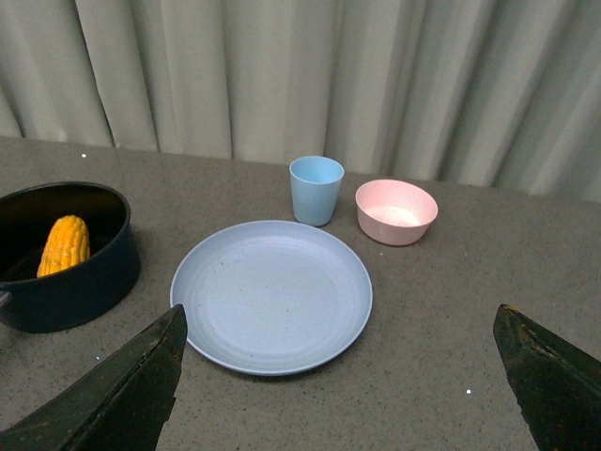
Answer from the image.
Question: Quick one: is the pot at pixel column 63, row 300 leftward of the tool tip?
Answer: yes

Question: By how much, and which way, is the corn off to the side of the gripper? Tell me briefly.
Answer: Roughly 27.6 cm to the left for the corn.

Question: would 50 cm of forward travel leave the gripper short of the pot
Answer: no

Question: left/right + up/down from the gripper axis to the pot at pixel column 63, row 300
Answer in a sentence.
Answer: Move the gripper 24.3 cm to the left and 17.3 cm down.

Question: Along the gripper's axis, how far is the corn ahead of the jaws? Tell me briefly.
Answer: The corn: 28.3 cm.

